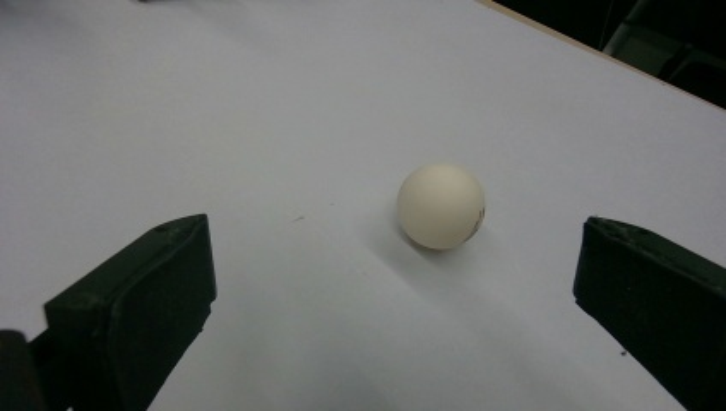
- the smooth cream-white plastic ball_width (cm): 3.7
- the smooth cream-white plastic ball depth from viewpoint (cm): 15.5
